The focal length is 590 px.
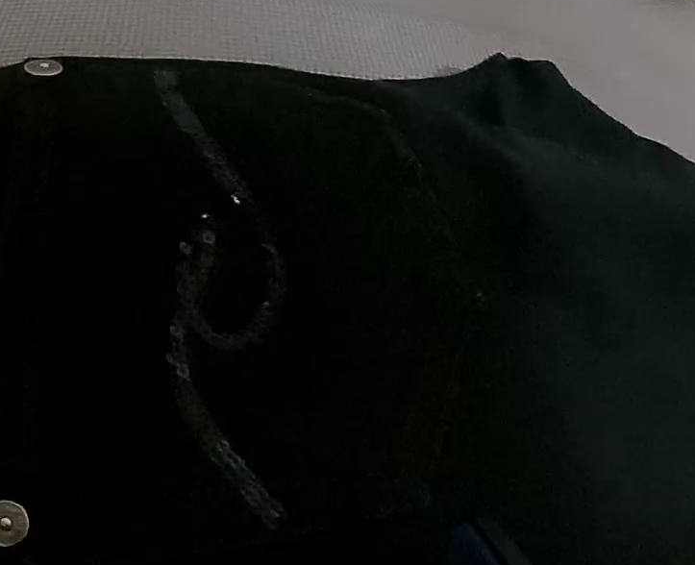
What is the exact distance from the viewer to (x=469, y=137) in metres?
0.187

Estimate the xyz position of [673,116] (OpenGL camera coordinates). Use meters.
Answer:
(0.220, 0.110, -0.337)

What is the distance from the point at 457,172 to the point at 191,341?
97 millimetres

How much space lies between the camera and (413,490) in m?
0.127

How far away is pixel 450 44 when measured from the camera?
0.282 metres

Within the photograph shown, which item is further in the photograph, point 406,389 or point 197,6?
point 197,6

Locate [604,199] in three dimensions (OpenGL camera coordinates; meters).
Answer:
(0.095, 0.031, -0.200)

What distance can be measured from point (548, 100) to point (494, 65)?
2.7 cm

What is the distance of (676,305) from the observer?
0.196 meters

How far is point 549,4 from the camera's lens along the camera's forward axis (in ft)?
1.190

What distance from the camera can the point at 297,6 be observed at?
10.31 inches

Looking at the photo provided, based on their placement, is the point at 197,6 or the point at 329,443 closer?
the point at 329,443

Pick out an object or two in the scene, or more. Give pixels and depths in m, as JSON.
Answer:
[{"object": "metal button", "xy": [6, 519], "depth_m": 0.093}]

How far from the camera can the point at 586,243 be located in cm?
18.7

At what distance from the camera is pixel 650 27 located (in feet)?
1.399

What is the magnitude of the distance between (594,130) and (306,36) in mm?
130

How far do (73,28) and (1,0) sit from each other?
4.7 centimetres

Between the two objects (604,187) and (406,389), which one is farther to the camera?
(604,187)
